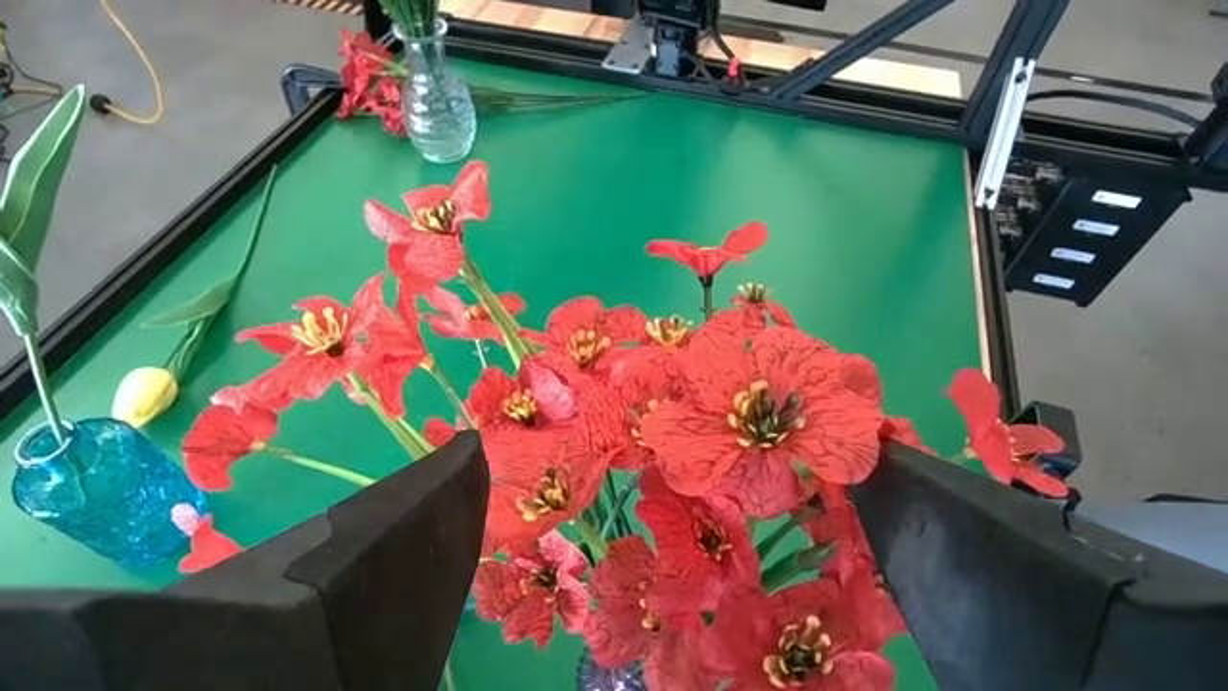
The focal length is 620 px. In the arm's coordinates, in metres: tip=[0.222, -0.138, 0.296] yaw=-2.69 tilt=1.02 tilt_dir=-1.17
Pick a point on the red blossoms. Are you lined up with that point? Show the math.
Red blossoms: pixel (739, 415)
Spot straight below the gripper: (676, 459)
Offset right in the picture ≈ 0.009 m
Offset up in the picture ≈ 0.003 m
Picture right, in the arm's axes = (cos(yaw), sin(yaw)) = (cos(-2.69), sin(-2.69)) = (-0.900, -0.436)
Picture up, in the arm's axes = (-sin(yaw), cos(yaw)) = (0.436, -0.900)
Move = offset right · picture right + offset up · picture up = 0.009 · (-0.900, -0.436) + 0.003 · (0.436, -0.900) = (-0.007, -0.007) m
New position = tip + move = (0.222, -0.138) + (-0.007, -0.007) = (0.215, -0.145) m
Length of the move = √((-0.007)² + (-0.007)²) = 0.010 m
Lined up (within 0.02 m)? 0.010 < 0.02, so yes
